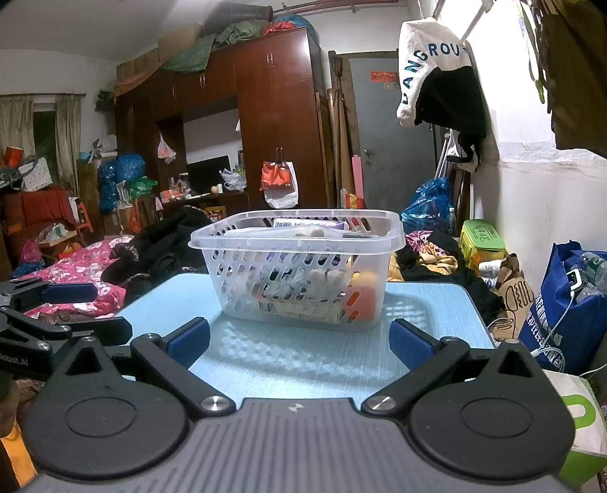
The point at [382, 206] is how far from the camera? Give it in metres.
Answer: 2.709 metres.
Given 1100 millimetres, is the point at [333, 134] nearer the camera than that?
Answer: No.
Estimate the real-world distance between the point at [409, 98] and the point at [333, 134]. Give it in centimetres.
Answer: 164.3 centimetres.
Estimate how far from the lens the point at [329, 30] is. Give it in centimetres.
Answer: 241.6 centimetres.
